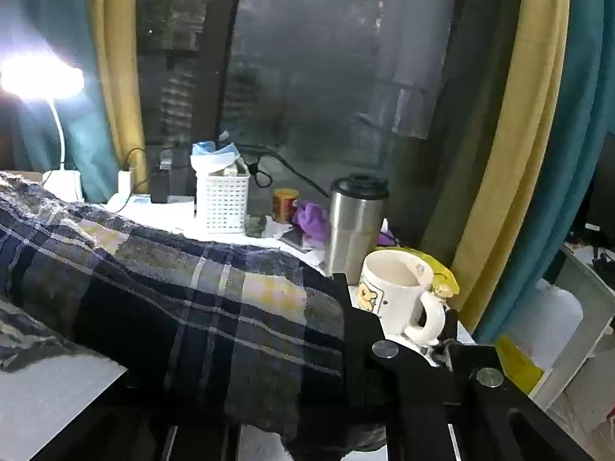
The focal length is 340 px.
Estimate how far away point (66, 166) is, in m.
0.598
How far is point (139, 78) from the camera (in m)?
0.635
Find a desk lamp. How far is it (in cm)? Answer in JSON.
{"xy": [42, 75], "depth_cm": 40.6}
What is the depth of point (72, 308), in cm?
6.4
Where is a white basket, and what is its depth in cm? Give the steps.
Pixel: (222, 196)
Endpoints: (196, 202), (246, 202)
Apparent size = 246 − 196 = 50 px
Actual size ≈ 9.5 cm
Distance from the camera = focal length × actual size / apparent size = 340 × 9.5 / 50 = 64.6 cm
